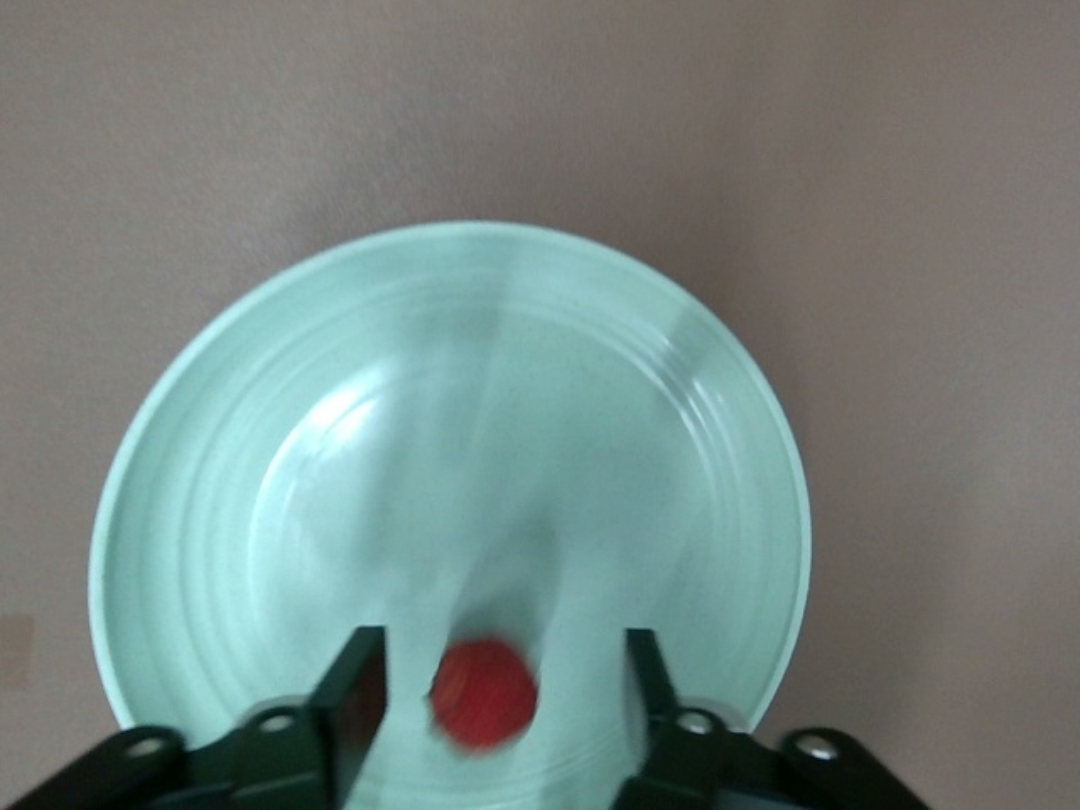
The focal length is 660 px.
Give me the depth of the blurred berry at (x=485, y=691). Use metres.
0.190 m.

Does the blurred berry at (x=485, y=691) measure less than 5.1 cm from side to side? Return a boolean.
True

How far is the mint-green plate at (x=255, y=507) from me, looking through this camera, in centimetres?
18.5 cm.

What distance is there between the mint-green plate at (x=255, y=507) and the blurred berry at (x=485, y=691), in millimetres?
85 mm.

